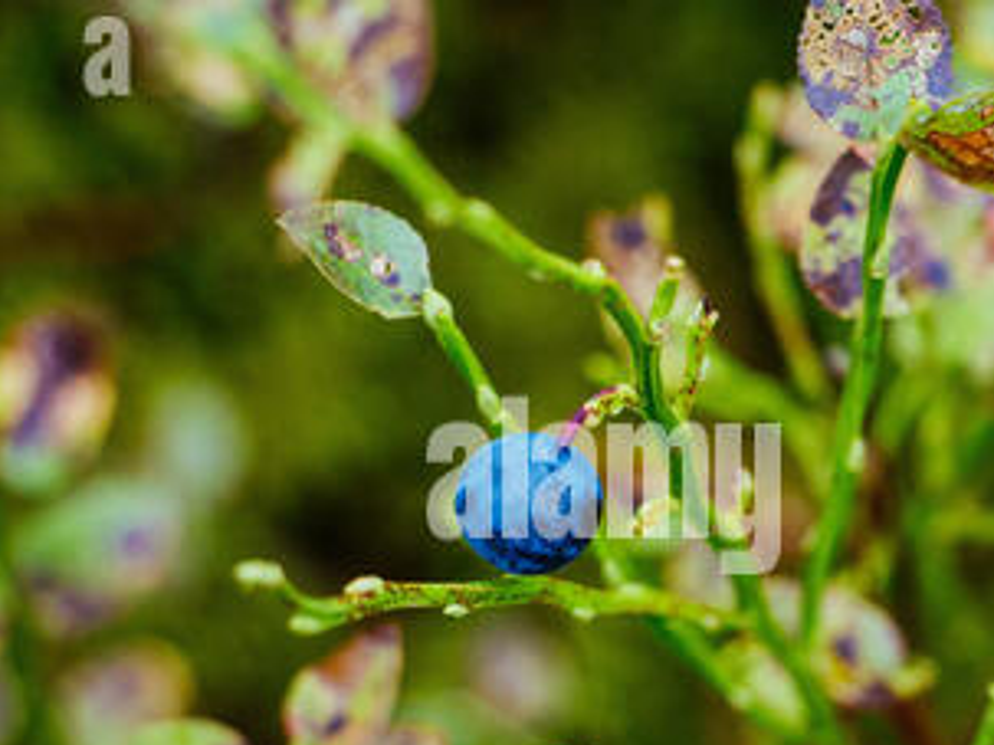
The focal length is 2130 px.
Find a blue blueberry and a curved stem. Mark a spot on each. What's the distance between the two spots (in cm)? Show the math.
Blue blueberry: pixel (529, 503), depth ≈ 11.2 cm
Curved stem: pixel (854, 392), depth ≈ 12.6 cm
Difference in the image plane ≈ 2.0 cm
Depth difference = 12.6 - 11.2 = 1.4 cm
Distance = √(difference in the image plane² + depth difference²) = √(2.0² + 1.4²) = 2.4 cm
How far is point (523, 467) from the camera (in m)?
0.112
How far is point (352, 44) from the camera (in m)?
0.163
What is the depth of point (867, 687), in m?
0.152
